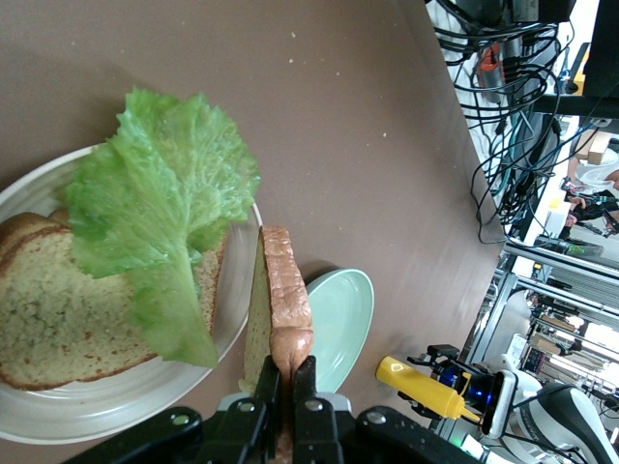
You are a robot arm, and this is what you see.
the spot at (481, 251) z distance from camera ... 102.5cm
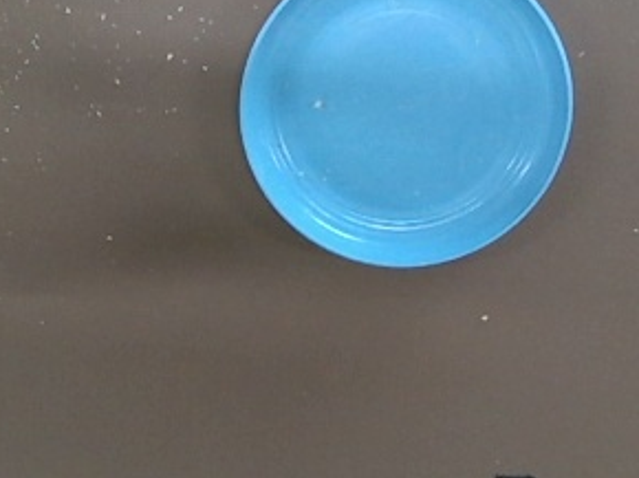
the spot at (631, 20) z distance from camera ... 51.1cm
